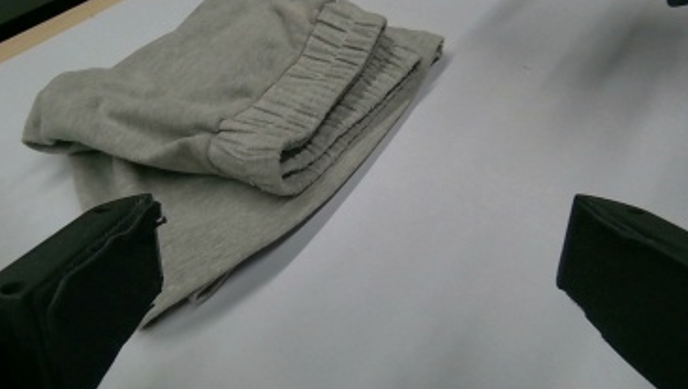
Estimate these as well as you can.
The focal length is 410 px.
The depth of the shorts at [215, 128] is 20.7 cm.
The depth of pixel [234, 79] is 25.1 cm.
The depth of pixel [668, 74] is 26.3 cm.
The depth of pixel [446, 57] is 29.5 cm.
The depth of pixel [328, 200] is 21.8 cm.
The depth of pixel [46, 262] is 6.3 cm.
